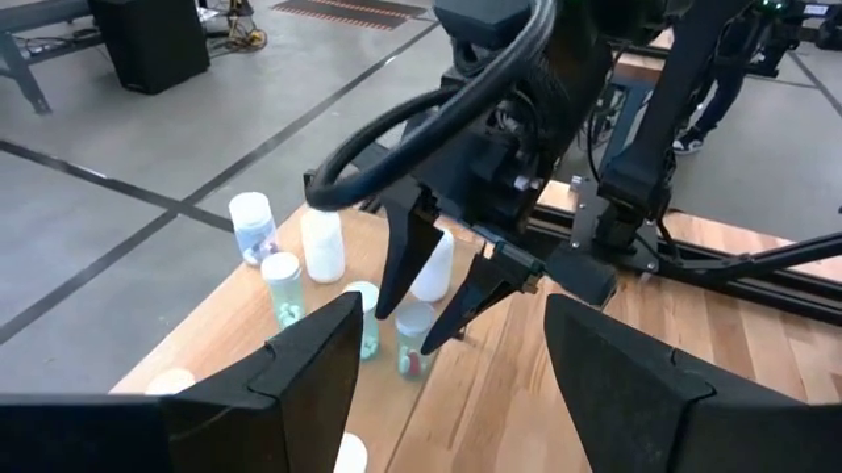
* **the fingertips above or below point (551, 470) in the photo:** Above
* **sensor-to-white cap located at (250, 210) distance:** 14 inches
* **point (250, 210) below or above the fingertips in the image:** Above
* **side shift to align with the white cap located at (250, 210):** Left: 6 inches
